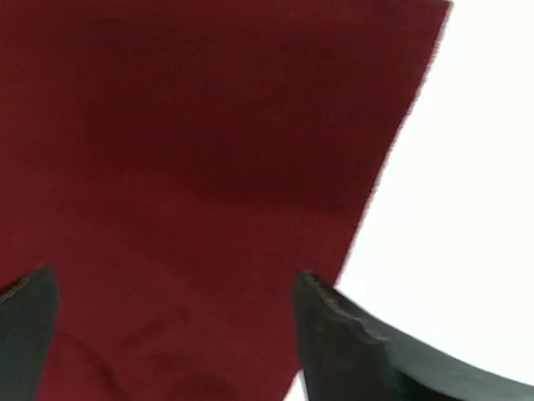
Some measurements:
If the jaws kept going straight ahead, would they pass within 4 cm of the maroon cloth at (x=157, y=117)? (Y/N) Y
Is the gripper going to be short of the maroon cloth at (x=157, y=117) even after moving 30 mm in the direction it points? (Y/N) Y
